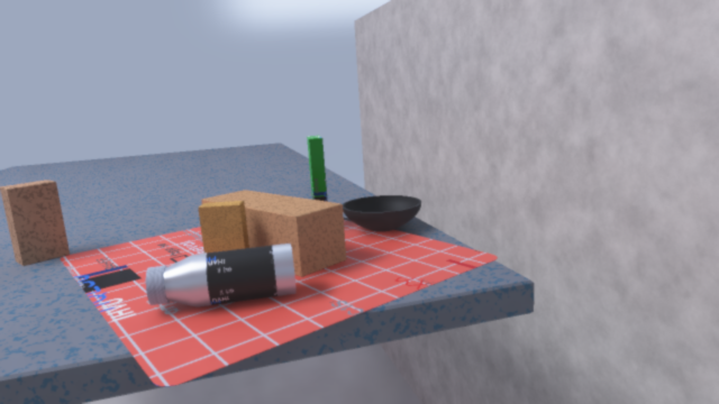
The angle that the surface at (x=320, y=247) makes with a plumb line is 0°.
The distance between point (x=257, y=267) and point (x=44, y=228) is 32 centimetres.
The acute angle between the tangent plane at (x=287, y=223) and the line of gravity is 0°.
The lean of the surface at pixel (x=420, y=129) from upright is 0°.
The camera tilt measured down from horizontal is 12°.
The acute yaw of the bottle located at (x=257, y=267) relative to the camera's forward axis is 79°.
